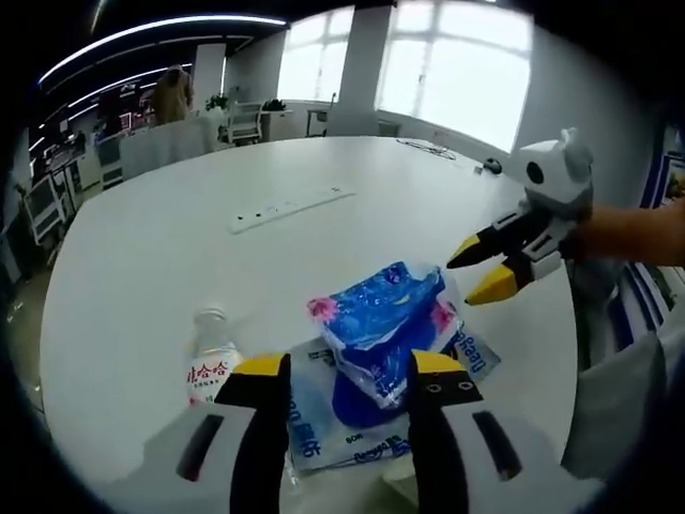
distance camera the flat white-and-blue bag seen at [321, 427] Approximately 5.3 inches.
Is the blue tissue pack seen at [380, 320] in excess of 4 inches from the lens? Yep
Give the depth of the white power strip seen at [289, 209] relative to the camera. 15.7 inches.
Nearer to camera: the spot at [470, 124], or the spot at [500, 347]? I'd say the spot at [500, 347].
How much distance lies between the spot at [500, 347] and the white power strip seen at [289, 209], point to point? Around 15.8 inches.
